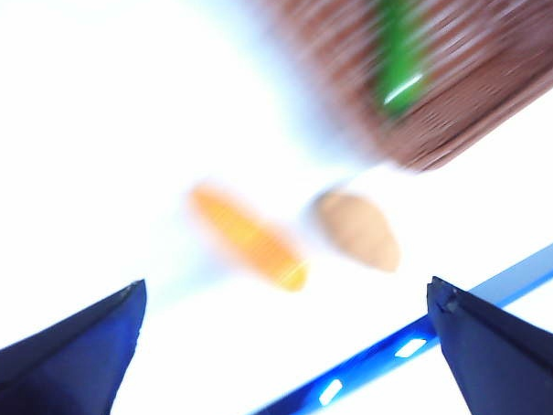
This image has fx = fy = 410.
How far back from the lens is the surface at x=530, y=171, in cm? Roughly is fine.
About 40cm from the camera.

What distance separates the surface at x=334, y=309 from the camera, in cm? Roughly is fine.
The surface at x=334, y=309 sits about 39cm away.

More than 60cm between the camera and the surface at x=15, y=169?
No

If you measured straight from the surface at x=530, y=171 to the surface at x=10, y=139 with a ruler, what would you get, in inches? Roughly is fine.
Straight line: 19in.

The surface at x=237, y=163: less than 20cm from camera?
No

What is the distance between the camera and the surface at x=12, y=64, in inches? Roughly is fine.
I'd say 16in.

